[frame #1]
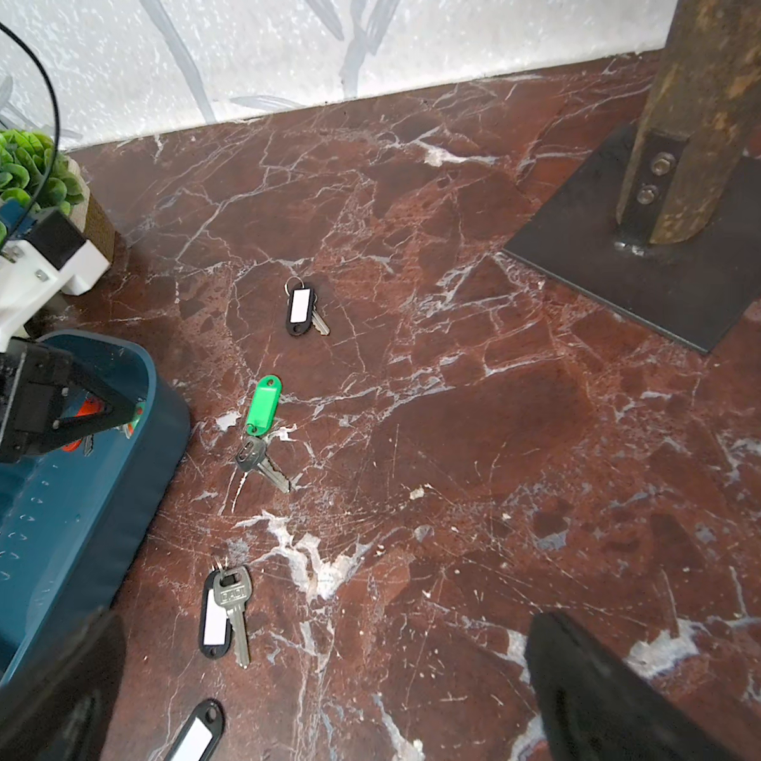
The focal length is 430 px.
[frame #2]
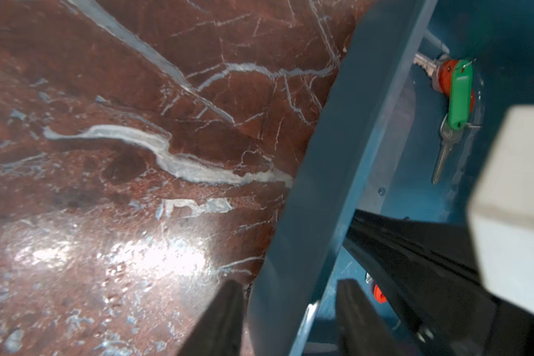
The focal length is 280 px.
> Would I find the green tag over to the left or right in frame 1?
left
